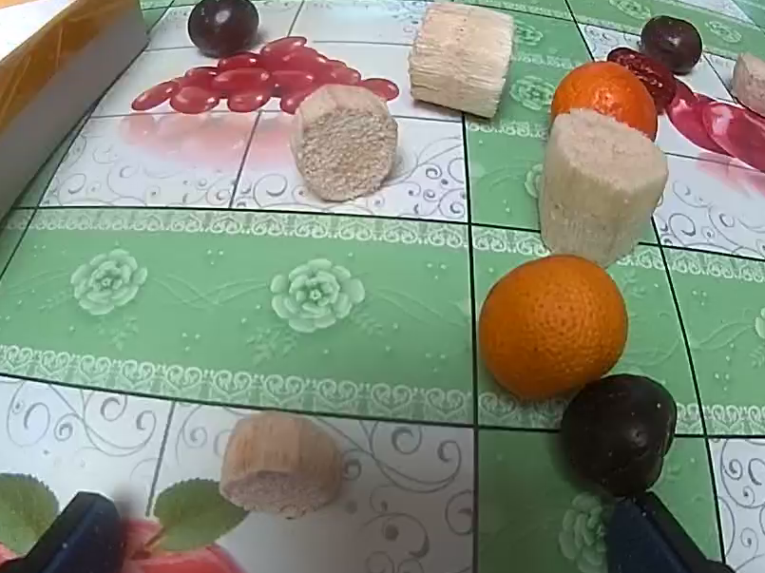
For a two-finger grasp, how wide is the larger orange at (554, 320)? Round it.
~3 cm
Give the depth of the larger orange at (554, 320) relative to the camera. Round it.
~11 cm
